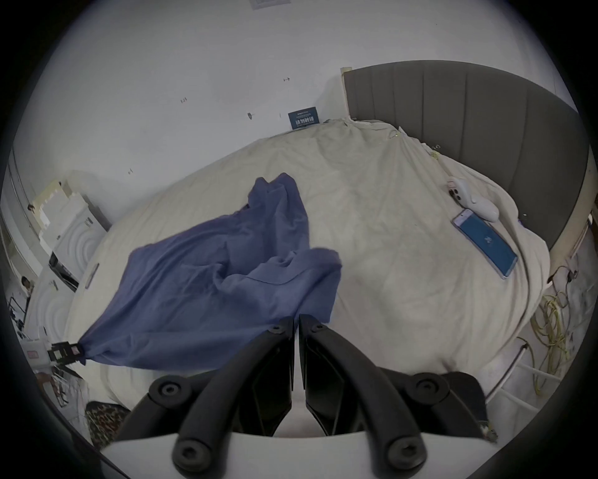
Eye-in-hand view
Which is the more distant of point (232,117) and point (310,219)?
point (232,117)

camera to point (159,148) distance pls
83.3cm

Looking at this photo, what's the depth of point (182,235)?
39.8cm

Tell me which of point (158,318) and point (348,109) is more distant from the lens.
point (348,109)

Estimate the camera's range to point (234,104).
80.2cm

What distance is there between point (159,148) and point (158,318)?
116.3cm

